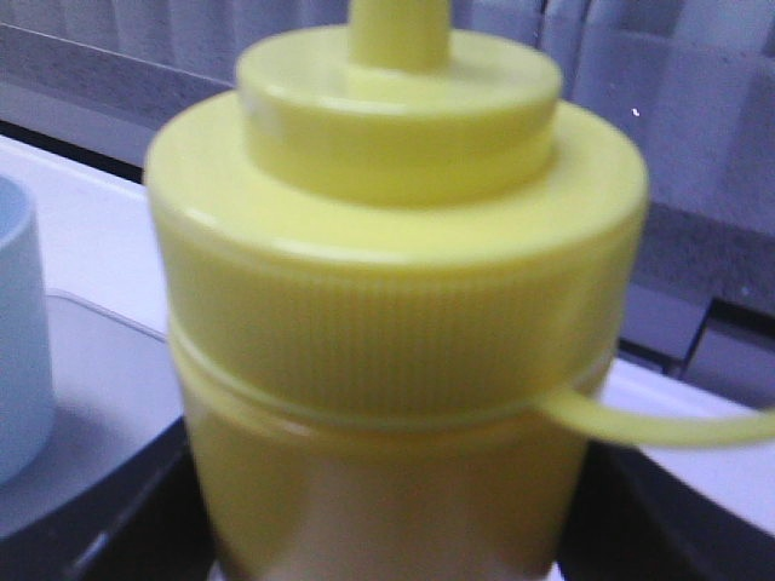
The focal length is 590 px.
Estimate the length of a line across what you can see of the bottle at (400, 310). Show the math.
Physical size ~ 6.7 cm
Opposite edges: (186, 422), (647, 182)
Apparent size = sqrt((647 - 186)**2 + (422 - 182)**2) = 520 px
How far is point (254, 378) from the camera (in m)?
0.07
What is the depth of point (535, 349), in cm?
6.4
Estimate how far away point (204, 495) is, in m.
0.09
